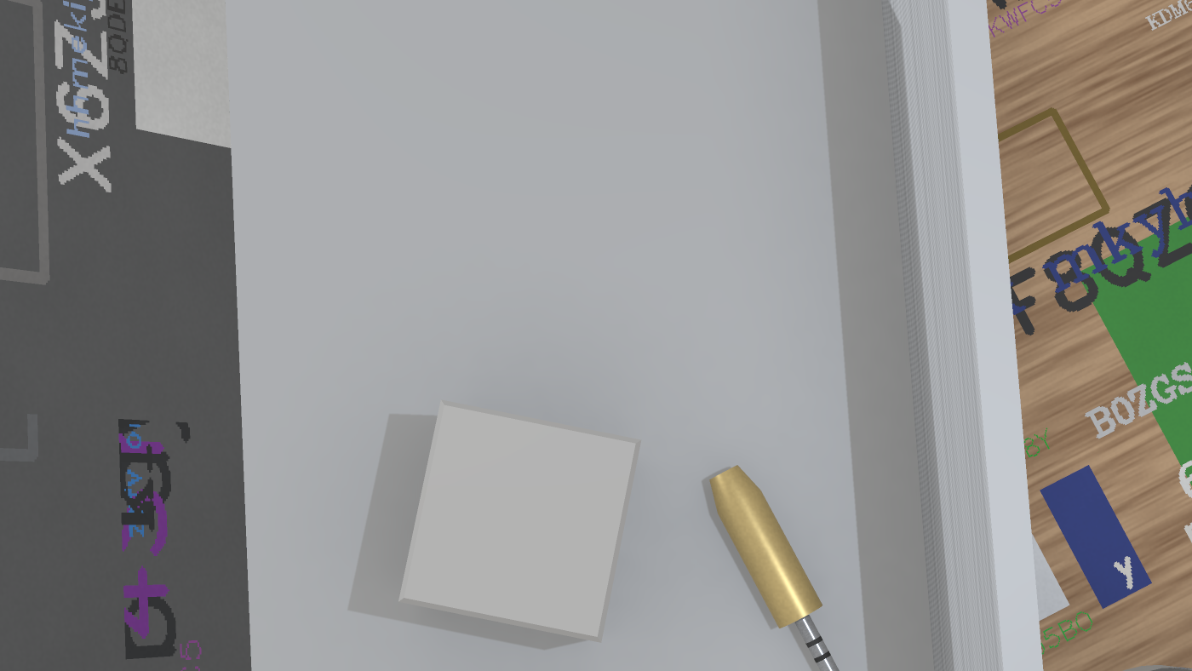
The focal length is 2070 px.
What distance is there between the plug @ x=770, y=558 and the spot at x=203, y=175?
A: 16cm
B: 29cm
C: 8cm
A
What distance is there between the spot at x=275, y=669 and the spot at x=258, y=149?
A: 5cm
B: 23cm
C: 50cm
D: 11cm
D
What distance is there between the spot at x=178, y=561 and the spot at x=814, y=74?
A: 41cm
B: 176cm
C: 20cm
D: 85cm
C
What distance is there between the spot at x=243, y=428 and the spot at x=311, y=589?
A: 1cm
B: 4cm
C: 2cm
B
